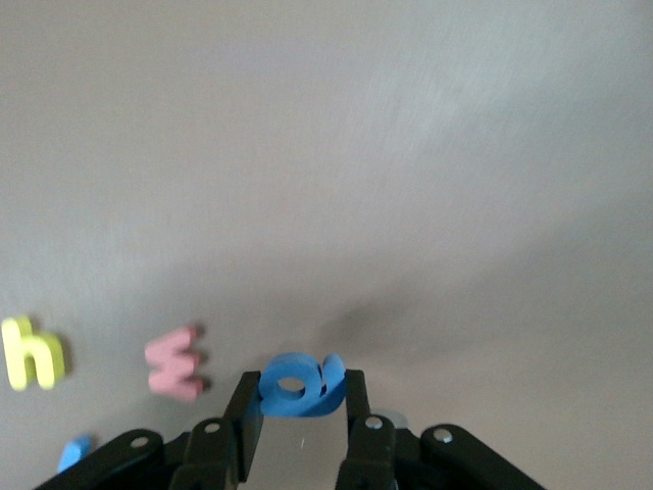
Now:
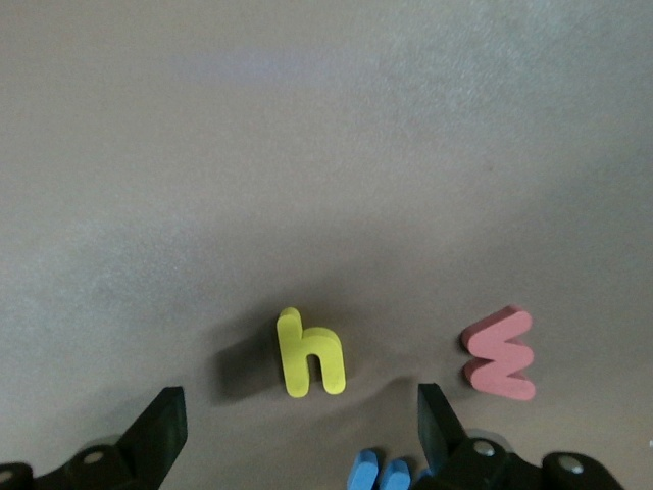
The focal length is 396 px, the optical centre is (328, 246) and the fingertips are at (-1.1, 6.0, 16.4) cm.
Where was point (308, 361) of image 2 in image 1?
[25, 360]
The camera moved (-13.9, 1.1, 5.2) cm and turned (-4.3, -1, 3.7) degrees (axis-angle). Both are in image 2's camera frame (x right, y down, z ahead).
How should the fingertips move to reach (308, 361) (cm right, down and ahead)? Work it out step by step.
Match in image 1: (25, 360)
Lens distortion: small
Corrected for the turn = (25, 360) rotated by (4.3, 1, -3.7) degrees = (48, 346)
Parallax in x = 48 - 308 = -260 px
Pixels from centre = 48 - 328 = -280 px
Depth = (focal length * move right - pixels from centre * move ahead) / parallax = (396 * (-13.9) - (-280) * 5.2) / (-260) = (-5504.4 - (-1456)) / (-260) = -4048.4 / (-260) = 15.6 cm
Right of the camera = (x - centre x) * depth / focal length = (308 - 328) * 15.6 / 396 = -0.8 cm
Down from the camera = (y - centre y) * depth / focal length = (361 - 246) * 15.6 / 396 = 4.5 cm
Offset = (right, down, depth) - fingertips = (-0.8, 4.5, 15.6) - (-1.1, 6.0, 16.4) = (0.3, -1.5, -0.8) cm
Would the fingertips close on that exact spot? maybe
